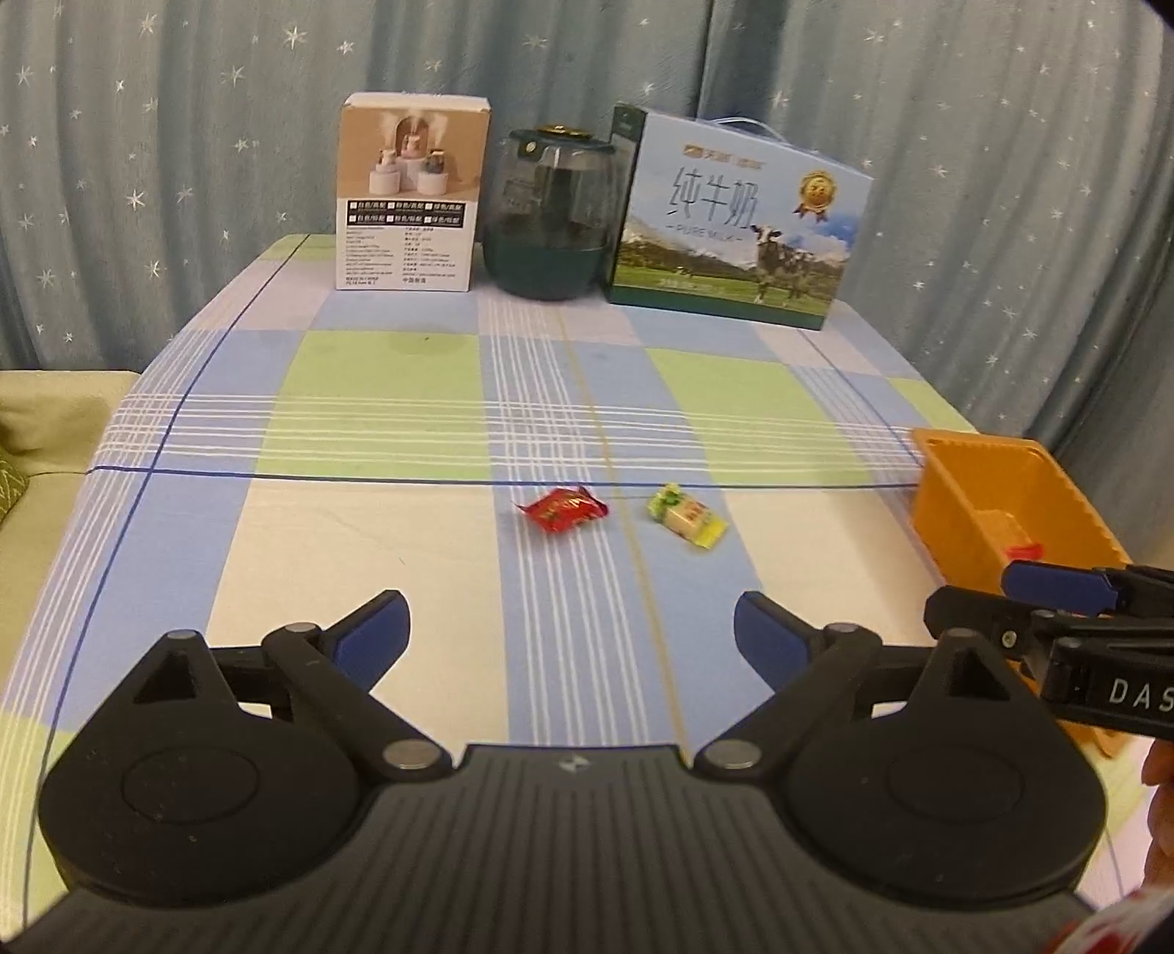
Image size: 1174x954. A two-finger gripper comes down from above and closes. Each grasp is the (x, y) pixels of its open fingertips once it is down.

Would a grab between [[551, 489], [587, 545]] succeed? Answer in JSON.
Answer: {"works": true}

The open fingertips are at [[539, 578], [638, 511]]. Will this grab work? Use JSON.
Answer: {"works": false, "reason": "slips"}

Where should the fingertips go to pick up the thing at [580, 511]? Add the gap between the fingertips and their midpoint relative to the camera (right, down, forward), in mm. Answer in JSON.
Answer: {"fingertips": [[508, 550], [602, 484]], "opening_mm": 79, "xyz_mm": [-8, 29, 306]}

